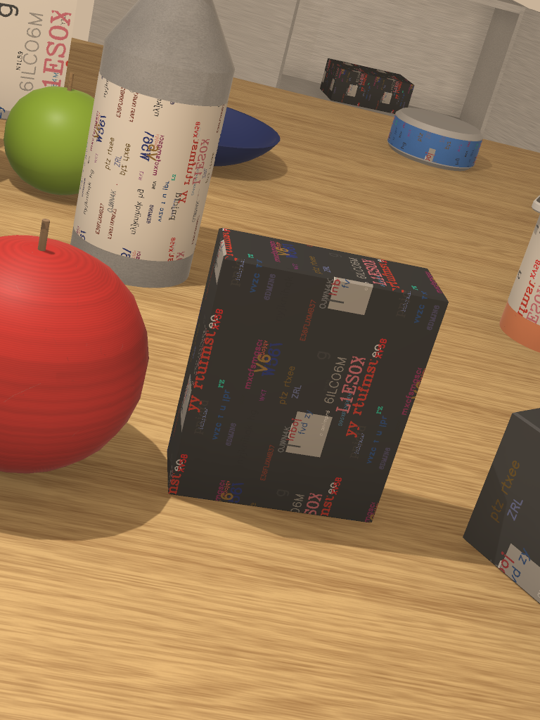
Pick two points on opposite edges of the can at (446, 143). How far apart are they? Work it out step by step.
Real size ≈ 8.4 cm
Endpoints: (391, 125), (477, 153)
Apparent size = √((477 - 391)² + (153 - 125)²) = 90 px
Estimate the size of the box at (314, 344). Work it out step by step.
Real size ≈ 9.5 cm
Endpoints: (276, 509), (337, 250)
Apparent size = √((337 - 276)² + (509 - 250)²) = 266 px
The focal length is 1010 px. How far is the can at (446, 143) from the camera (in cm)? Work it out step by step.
Depth = focal length × real size / apparent size = 1010 × 8.4 / 90 = 94.3 cm
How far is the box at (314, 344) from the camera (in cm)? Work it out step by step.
Depth = focal length × real size / apparent size = 1010 × 9.5 / 266 = 36.1 cm
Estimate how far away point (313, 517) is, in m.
0.364
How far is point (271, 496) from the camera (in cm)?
35.9
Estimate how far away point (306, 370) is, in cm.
33.8
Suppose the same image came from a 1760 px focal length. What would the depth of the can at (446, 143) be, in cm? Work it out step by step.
Depth = focal length × real size / apparent size = 1760 × 8.4 / 90 = 164.3 cm
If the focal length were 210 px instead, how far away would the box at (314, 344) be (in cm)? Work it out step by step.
Depth = focal length × real size / apparent size = 210 × 9.5 / 266 = 7.5 cm
